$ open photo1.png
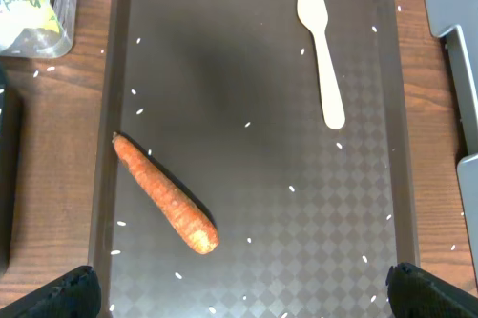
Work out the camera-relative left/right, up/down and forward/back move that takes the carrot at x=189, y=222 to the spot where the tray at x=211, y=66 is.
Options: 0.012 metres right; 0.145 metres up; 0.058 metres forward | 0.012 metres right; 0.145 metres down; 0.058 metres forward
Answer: 0.012 metres right; 0.145 metres up; 0.058 metres forward
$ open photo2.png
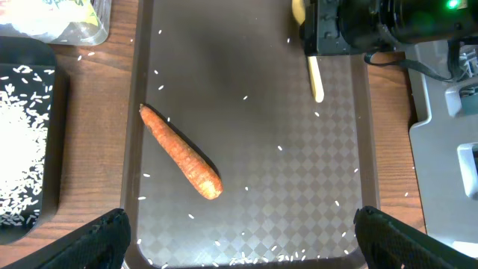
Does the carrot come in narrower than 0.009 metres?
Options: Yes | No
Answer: No
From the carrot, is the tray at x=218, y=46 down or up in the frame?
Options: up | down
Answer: up
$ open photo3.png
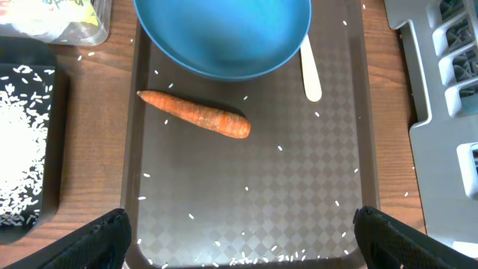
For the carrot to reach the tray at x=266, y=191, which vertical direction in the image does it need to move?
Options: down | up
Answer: down
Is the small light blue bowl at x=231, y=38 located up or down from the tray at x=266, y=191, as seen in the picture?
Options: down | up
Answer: up
